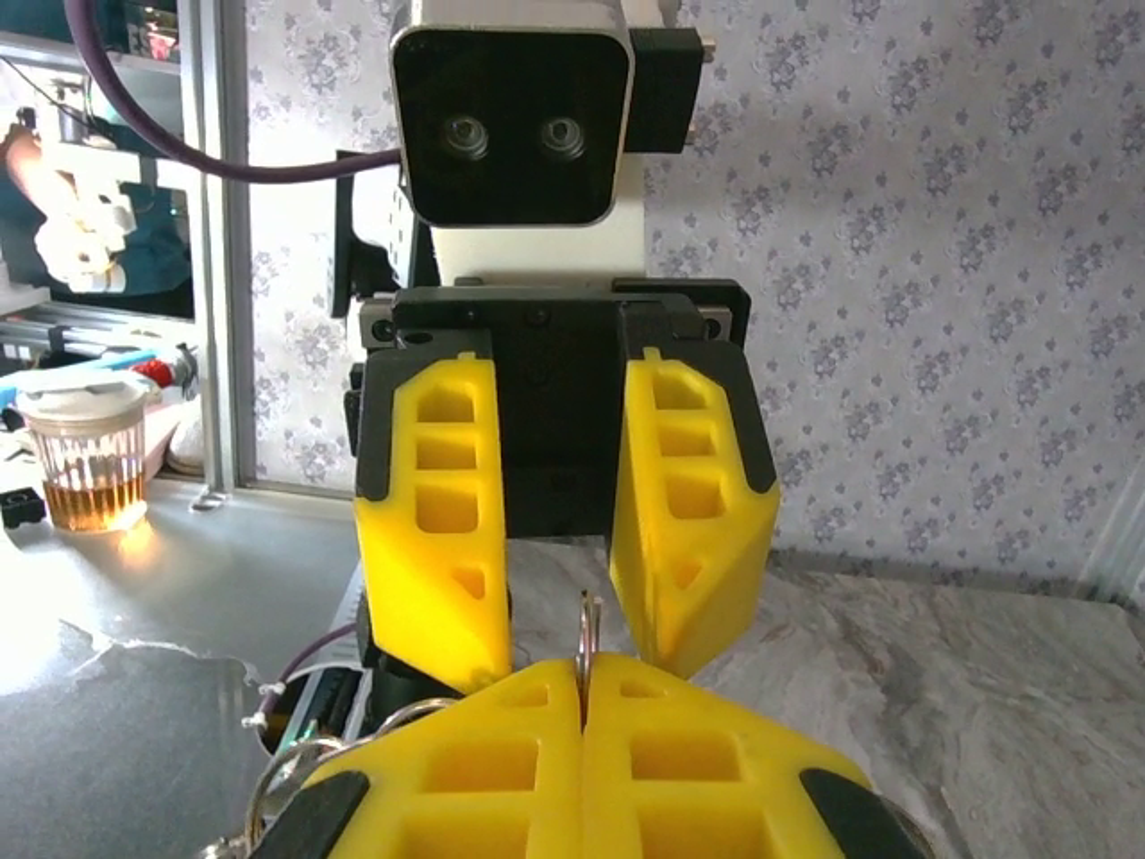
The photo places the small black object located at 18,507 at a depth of 616 millimetres.
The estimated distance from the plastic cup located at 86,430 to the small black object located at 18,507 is 112 millimetres.
